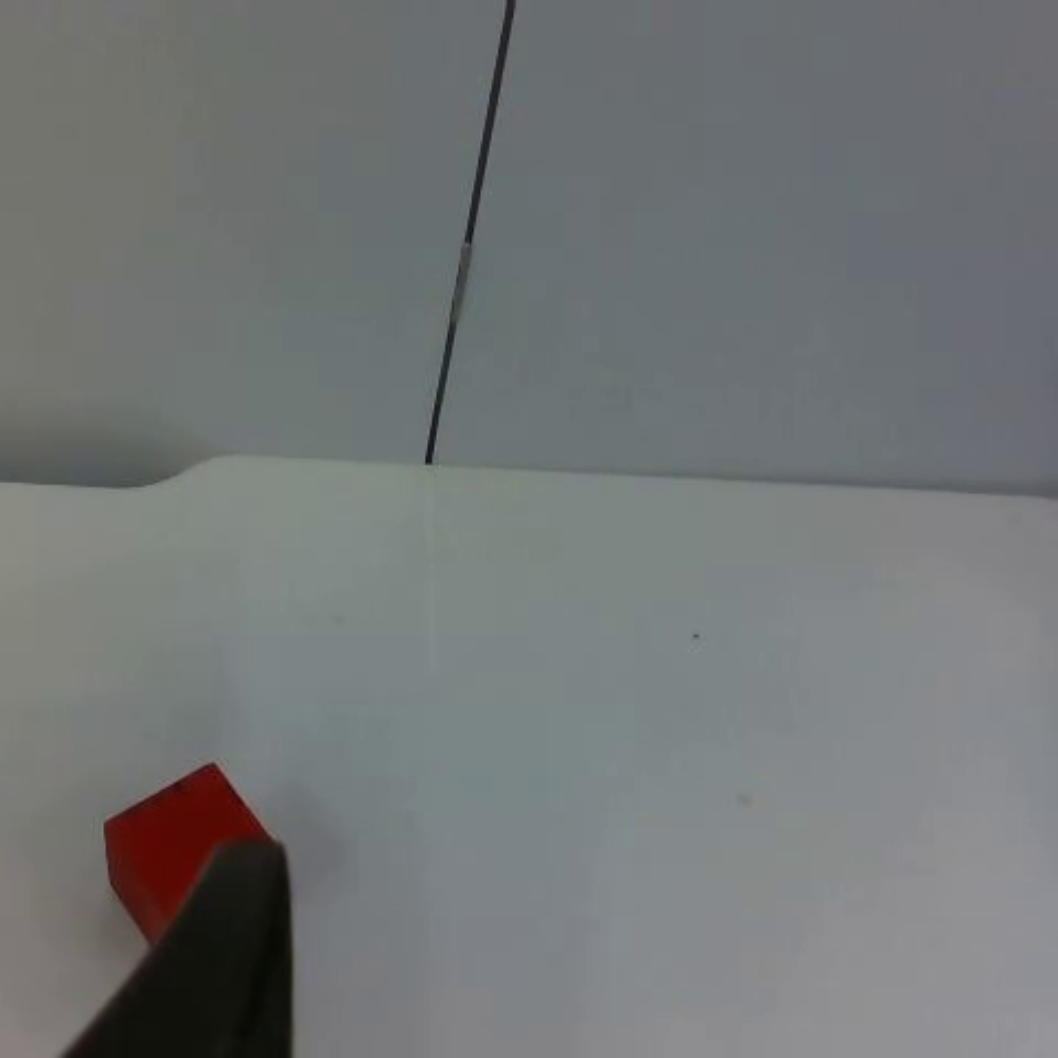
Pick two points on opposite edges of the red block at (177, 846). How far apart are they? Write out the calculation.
True span ≈ 6.1 cm
Edges: (117, 891), (239, 801)
Apparent span = √((239 - 117)² + (891 - 801)²) = 152 px
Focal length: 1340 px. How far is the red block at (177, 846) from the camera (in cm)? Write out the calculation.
Depth = focal length · true span / apparent span = 1340 · 6.1 / 152 = 53.8 cm
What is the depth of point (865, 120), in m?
0.577
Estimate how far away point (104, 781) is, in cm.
58.3
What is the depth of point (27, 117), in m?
0.573
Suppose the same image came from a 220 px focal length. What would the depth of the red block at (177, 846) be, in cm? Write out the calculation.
Depth = focal length · true span / apparent span = 220 · 6.1 / 152 = 8.8 cm
